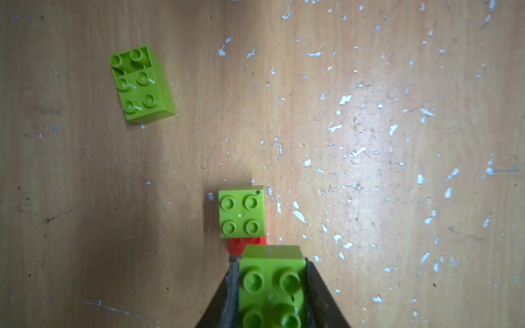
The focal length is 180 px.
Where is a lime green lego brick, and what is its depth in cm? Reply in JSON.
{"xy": [272, 265], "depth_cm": 8.0}
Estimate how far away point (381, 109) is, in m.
0.164
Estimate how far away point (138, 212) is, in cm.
16.4
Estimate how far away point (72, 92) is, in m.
0.157
